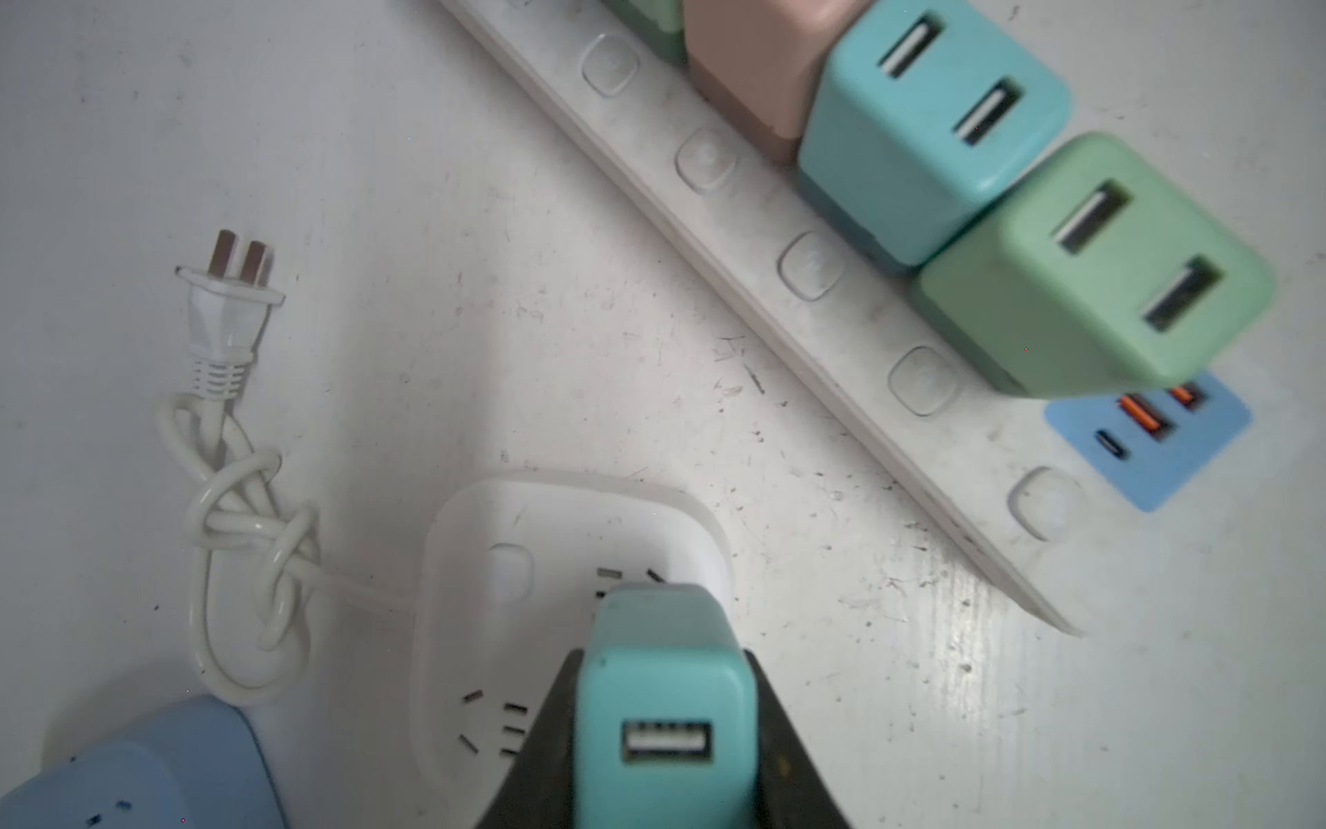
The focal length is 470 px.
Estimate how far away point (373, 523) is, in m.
0.182
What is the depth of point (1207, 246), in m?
0.076
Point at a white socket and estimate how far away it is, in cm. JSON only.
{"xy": [503, 574], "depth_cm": 14.2}
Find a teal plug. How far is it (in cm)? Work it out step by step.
Position in the image: (667, 740)
Edge pixels: (575, 706), (757, 706)
Apparent span = 757 - 575 = 182 px
Real span ~ 2.5 cm
Depth = focal length * real span / apparent span = 470 * 2.5 / 182 = 6.5 cm
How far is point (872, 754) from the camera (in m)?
0.152
